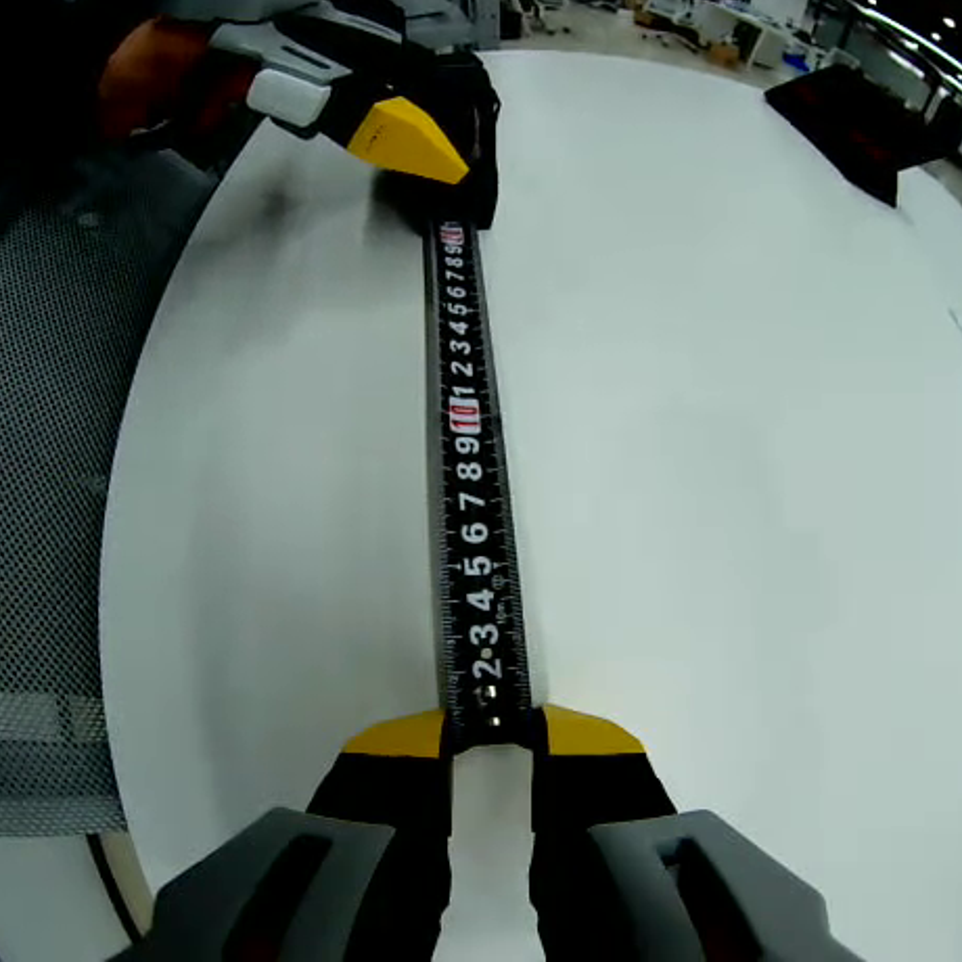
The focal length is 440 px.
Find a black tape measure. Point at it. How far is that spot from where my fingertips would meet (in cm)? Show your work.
Where the fingertips would meet: pixel (508, 691), depth ≈ 12.5 cm
Black tape measure: pixel (486, 684), depth ≈ 10.8 cm
Forward = object depth - fingertip depth = 10.8 - 12.5 = -1.7 cm
Right of the fingertips ≈ -0.6 cm
Down from the fingertips ≈ -1.1 cm
Straight-line distance = sqrt(forward^2 + right^2 + down^2) = sqrt((-1.7)^2 + (-0.6)^2 + (-1.1)^2) = 2.1 cm
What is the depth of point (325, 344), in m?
0.162
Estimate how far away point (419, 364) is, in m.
0.157
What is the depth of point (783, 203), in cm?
19.0
